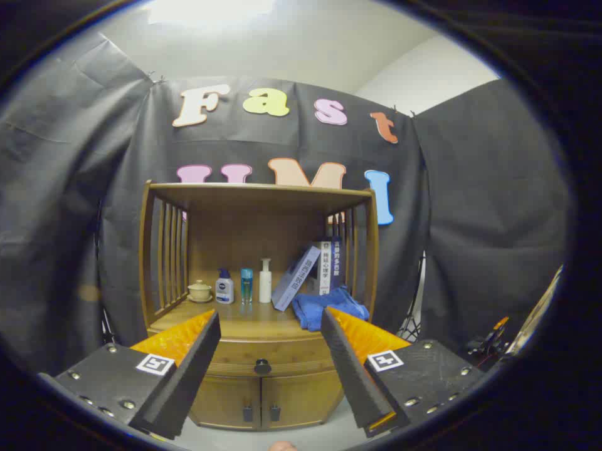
Between the surface at (111, 244) and the surface at (219, 264), what's the distance?
0.464 m
Is the camera more than 0.65 m away from the surface at (145, 254)? (yes/no)
no
Tell me the distance between the camera and the surface at (219, 264).
0.709 m
what is distance between the surface at (155, 178) and the surface at (260, 371)
0.857 m
What's the camera depth reading for the surface at (175, 295)?
0.542 m
Does the surface at (111, 244) sit beyond the 1 m mark from the camera? (yes/no)
no
Which has the larger distance to the camera, the surface at (260, 371) or the surface at (155, 178)?
the surface at (155, 178)
